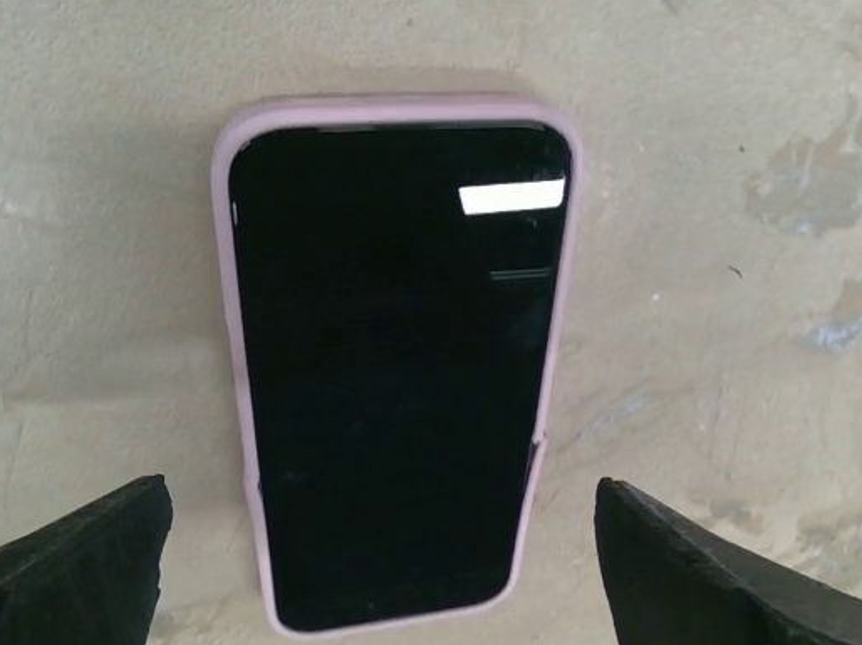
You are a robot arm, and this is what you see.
<question>Along the gripper's pointing direction, would the pink case at x=337, y=109 lie beyond a 3cm advance? Answer yes or no.</question>
<answer>yes</answer>
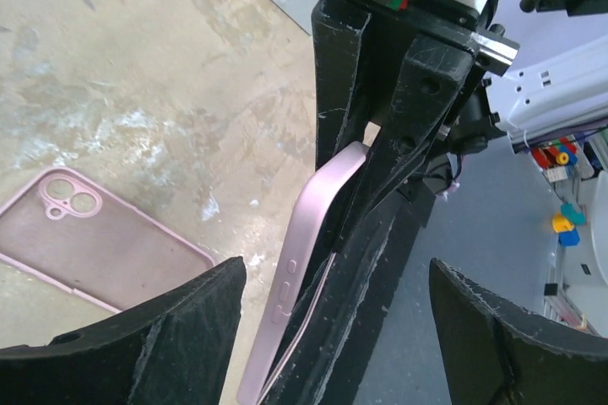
<question>Along the gripper's pointing direction, would the pink case at x=75, y=238 lie beyond a 5cm advance? Answer yes or no.</question>
<answer>yes</answer>
